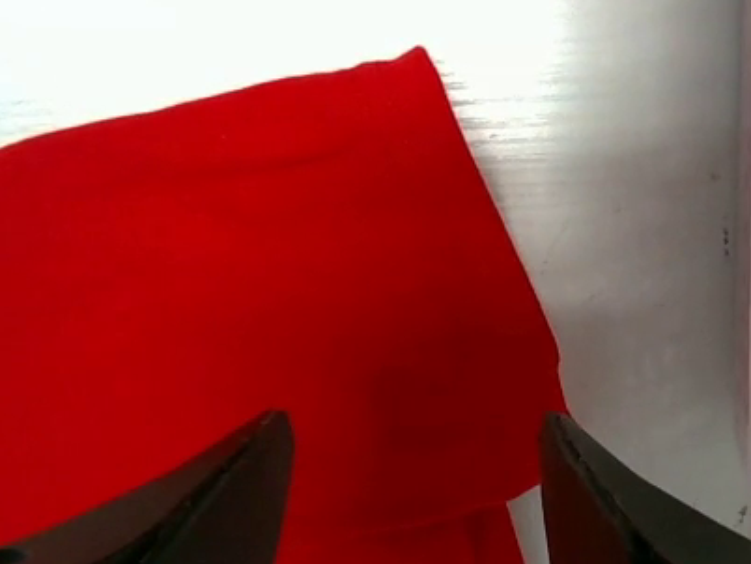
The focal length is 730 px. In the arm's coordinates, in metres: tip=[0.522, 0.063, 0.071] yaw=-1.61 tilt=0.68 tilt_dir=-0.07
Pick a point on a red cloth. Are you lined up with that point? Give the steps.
Red cloth: pixel (85, 299)
Spot straight below the gripper: (418, 367)
Error right in the picture: about -0.089 m
Error up in the picture: about 0.020 m
Picture right, in the arm's axes = (cos(yaw), sin(yaw)) = (cos(-1.61), sin(-1.61)) = (-0.039, -0.999)
Picture up, in the arm's axes = (-sin(yaw), cos(yaw)) = (0.999, -0.039)
Move = error right * picture right + error up * picture up = -0.089 * (-0.039, -0.999) + 0.020 * (0.999, -0.039) = (0.023, 0.088) m
Goal = tip + move = (0.522, 0.063) + (0.023, 0.088) = (0.545, 0.151) m
Length of the move = sqrt(0.023^2 + 0.088^2) = 0.091 m
Lined up (within 0.02 m)? 0.091 >= 0.02, so no
